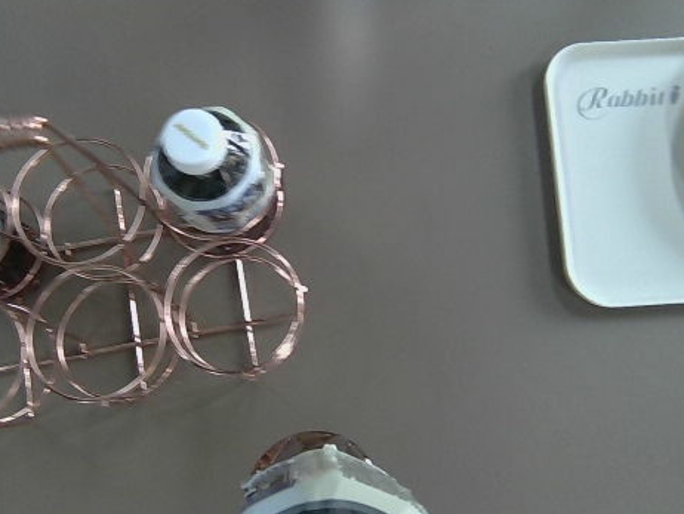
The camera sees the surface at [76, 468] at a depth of 509 millimeters.
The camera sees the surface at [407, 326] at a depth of 553 millimeters.
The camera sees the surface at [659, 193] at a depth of 594 millimeters.
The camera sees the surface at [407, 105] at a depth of 593 millimeters.
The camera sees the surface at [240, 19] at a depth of 598 millimeters.
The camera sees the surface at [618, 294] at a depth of 561 millimeters.
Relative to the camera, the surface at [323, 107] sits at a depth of 586 millimeters.
